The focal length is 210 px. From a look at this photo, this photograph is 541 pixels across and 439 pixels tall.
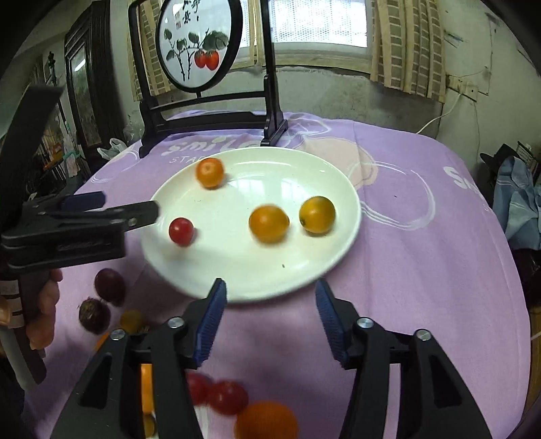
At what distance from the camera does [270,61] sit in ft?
0.94

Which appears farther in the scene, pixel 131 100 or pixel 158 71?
pixel 131 100

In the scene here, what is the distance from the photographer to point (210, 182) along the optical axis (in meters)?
0.28

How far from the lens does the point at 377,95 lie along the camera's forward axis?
0.71 metres

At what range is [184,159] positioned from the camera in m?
0.36

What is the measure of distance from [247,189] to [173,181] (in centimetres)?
10.9

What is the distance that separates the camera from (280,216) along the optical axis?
20.3 centimetres

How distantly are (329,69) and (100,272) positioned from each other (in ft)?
3.39

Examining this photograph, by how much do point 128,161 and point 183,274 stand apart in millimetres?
434

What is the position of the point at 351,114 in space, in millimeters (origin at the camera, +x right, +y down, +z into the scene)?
(381, -554, 834)

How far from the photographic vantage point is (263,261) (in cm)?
20.1

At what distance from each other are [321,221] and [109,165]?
552mm

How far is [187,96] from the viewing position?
95.6 cm

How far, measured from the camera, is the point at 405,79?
48.7 centimetres

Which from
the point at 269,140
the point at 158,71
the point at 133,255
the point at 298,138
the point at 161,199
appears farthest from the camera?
the point at 158,71

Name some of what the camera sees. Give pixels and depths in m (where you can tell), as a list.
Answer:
- round painted screen (200, 44)
- white plate (256, 280): 0.186 m
- purple tablecloth (422, 270): 0.174 m
- orange (266, 420)
- red cherry tomato (181, 230): 0.208 m

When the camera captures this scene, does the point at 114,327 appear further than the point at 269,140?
No

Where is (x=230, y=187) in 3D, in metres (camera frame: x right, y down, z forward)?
(-0.059, -0.061, 0.289)
